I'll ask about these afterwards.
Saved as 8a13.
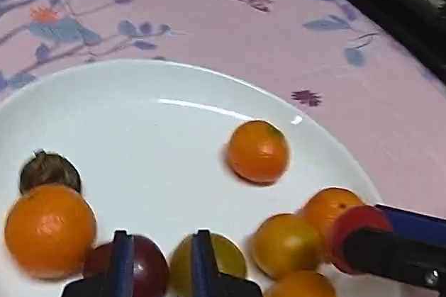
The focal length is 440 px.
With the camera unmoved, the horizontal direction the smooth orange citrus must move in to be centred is right.
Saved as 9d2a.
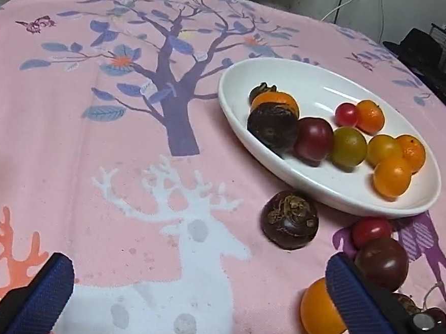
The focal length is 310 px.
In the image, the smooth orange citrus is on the right.
